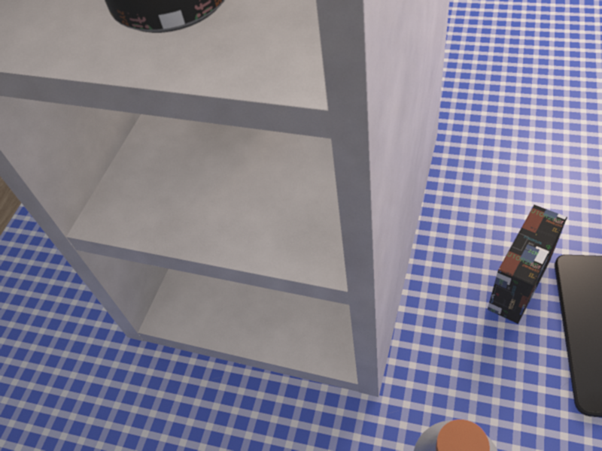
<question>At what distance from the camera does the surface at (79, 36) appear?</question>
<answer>31.2 centimeters or so.</answer>
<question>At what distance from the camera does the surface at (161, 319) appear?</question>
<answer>56.6 centimeters or so.</answer>
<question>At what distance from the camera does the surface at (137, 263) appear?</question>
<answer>53.9 centimeters or so.</answer>
